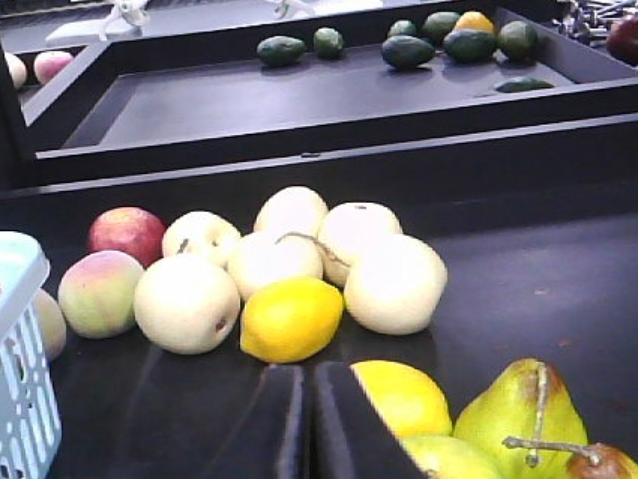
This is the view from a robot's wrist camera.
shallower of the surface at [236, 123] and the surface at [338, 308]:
The surface at [338, 308].
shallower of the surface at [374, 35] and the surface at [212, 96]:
The surface at [212, 96].
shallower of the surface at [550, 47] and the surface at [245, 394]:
The surface at [245, 394].
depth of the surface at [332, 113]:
118 cm.
